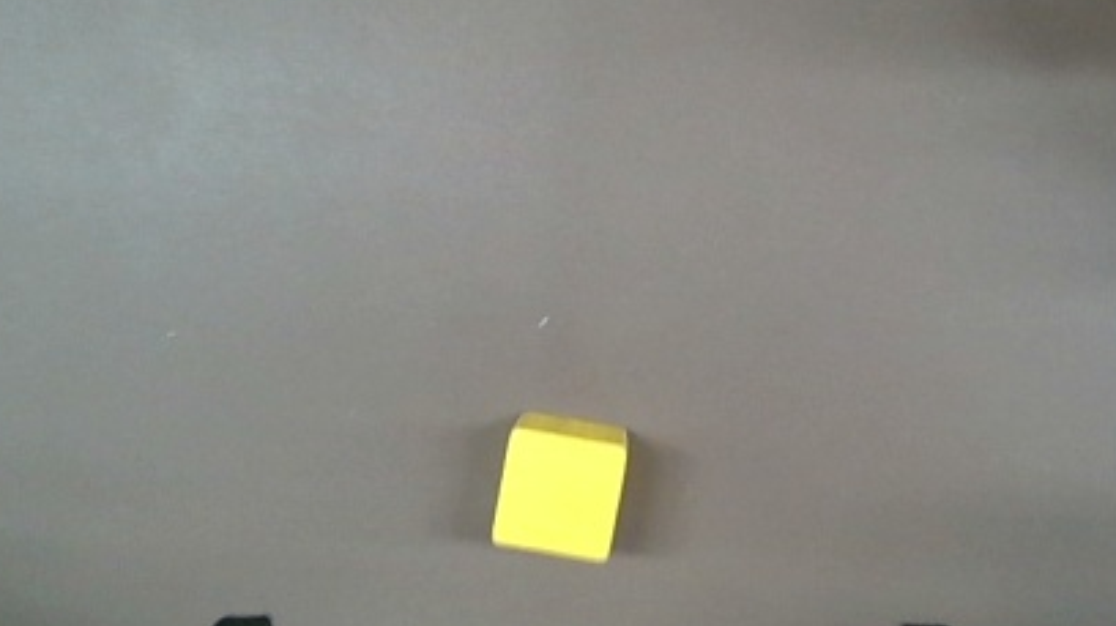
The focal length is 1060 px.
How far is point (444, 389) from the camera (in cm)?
49.1
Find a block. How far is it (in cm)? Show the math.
Location: (564, 468)
Endpoints: (501, 477), (620, 497)
Size in the image = sqrt((620 - 501)^2 + (497 - 477)^2) = 121 px
Physical size ≈ 5.0 cm
Distance = focal length * physical size / size in the image = 1060 * 5.0 / 121 = 43.8 cm
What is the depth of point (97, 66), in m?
0.488
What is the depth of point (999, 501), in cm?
49.2
